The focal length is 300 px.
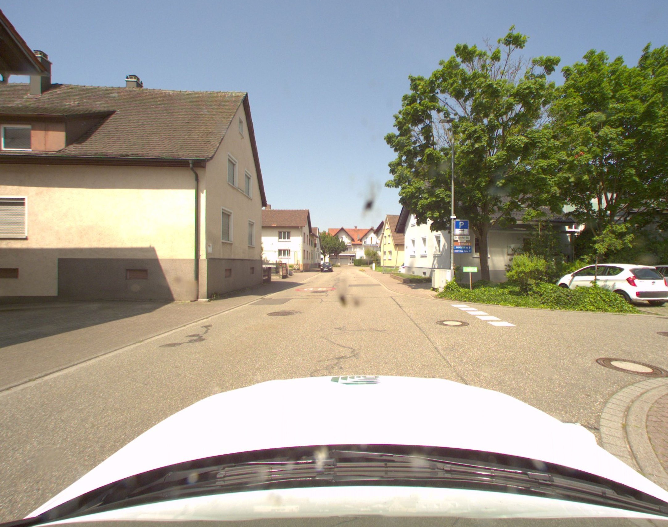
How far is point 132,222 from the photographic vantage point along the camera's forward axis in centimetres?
1195

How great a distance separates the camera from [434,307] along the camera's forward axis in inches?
376

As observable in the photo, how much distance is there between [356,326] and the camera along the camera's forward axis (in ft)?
23.8

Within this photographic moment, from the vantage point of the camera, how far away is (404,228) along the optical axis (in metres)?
28.1

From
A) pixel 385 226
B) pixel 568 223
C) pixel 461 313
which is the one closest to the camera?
pixel 461 313

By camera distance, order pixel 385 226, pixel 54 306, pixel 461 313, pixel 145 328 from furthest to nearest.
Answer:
pixel 385 226 > pixel 54 306 > pixel 461 313 > pixel 145 328

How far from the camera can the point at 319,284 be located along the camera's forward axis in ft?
68.3

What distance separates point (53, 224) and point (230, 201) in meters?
6.43

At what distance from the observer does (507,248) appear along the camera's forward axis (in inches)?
789

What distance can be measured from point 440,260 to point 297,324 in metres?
16.2

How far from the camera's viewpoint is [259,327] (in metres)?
7.29

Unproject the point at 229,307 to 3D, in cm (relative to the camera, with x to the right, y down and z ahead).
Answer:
(-363, 154, 1082)

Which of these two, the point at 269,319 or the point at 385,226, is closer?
the point at 269,319

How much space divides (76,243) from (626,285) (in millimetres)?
20226

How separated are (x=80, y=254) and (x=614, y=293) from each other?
741 inches

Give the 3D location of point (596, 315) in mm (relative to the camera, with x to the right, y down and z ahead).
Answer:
(7595, 1482, 8181)

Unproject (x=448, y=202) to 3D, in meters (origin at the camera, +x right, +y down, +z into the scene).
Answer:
(5.55, -2.90, 14.03)

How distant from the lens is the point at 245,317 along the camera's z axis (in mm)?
8867

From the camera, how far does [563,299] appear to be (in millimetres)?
9262

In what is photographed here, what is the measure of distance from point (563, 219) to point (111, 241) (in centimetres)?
2563

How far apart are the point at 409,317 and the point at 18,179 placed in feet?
49.5

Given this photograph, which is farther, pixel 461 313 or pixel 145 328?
pixel 461 313

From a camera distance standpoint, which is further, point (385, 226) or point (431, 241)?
point (385, 226)
